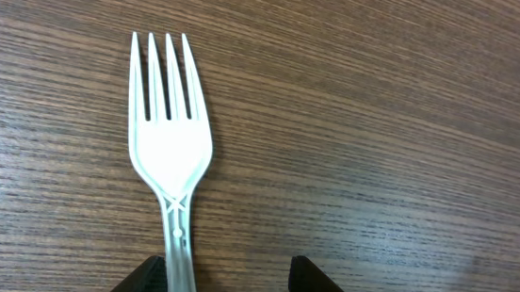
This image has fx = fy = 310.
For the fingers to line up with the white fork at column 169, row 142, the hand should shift 0.020 meters left.
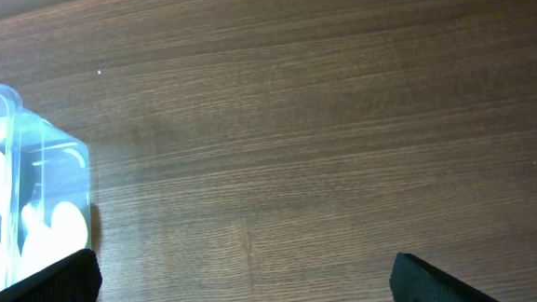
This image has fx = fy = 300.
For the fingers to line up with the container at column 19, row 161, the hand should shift 0.222 meters left.
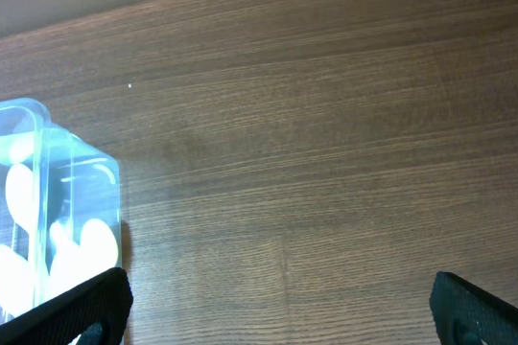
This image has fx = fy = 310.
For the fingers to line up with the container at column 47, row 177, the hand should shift 0.222 meters left.
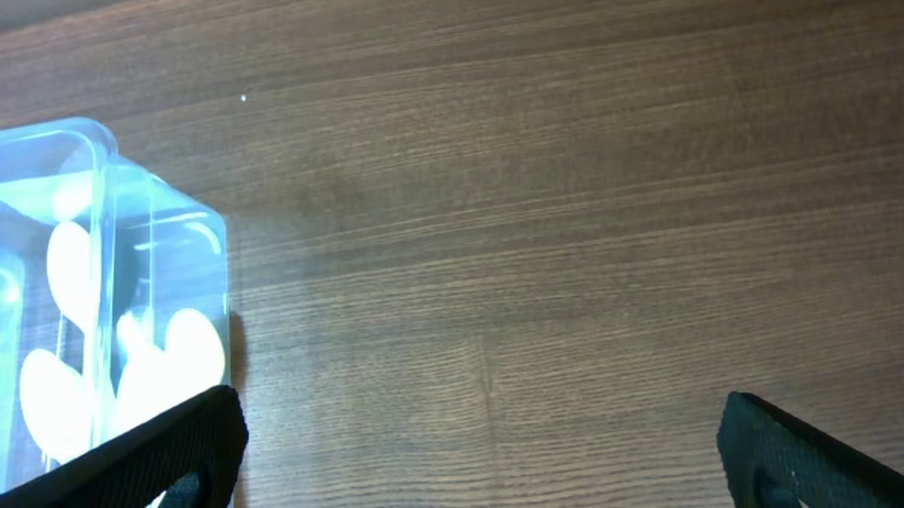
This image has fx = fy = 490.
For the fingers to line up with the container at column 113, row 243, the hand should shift 0.198 meters left.
